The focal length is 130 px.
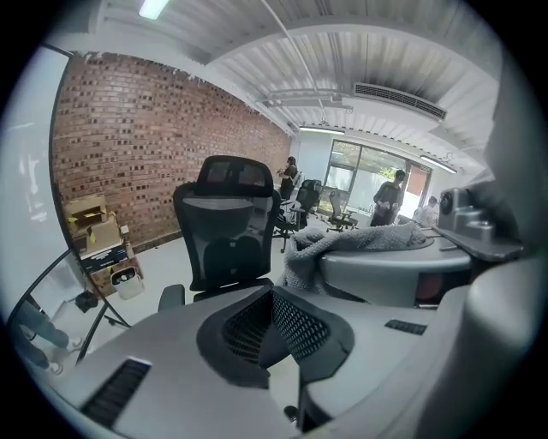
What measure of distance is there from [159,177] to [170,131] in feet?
1.555

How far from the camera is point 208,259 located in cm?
44.7

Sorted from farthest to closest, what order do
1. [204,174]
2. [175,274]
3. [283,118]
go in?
[283,118]
[175,274]
[204,174]

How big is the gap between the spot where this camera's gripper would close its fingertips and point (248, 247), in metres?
0.435

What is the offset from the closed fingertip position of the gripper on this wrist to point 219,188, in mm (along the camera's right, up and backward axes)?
(-187, 149, -291)

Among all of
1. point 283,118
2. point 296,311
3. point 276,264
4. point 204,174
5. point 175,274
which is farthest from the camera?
point 283,118

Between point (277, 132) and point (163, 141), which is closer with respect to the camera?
point (163, 141)

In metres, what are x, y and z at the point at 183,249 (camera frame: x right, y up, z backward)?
(-1.008, -0.364, -1.249)

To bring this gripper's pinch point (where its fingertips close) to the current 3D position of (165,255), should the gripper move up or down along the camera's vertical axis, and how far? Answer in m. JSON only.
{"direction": "down", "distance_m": 0.343}

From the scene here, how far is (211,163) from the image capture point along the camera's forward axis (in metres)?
0.358

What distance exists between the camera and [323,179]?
9.825ft

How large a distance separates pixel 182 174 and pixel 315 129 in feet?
8.723

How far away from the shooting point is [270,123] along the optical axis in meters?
2.111

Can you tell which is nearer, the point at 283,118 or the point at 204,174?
the point at 204,174

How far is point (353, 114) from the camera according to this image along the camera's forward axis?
1723 millimetres

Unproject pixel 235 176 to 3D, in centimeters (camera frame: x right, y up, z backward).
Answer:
(-12.9, 13.9, -41.5)

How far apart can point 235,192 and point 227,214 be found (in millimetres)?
87

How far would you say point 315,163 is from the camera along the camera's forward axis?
9.710 ft

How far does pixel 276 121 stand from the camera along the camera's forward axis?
2.173m

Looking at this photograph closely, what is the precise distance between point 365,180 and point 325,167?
1.008m

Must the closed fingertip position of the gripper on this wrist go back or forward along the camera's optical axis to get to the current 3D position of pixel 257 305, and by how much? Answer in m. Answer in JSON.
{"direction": "back", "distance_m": 0.029}

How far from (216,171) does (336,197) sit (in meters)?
2.209

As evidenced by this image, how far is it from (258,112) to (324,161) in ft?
6.150

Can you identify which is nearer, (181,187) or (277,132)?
(181,187)

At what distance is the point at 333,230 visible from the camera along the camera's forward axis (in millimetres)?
2240

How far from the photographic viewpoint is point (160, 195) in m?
1.093

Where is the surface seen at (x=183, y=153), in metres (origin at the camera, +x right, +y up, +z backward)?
(-0.982, 0.699, -1.151)
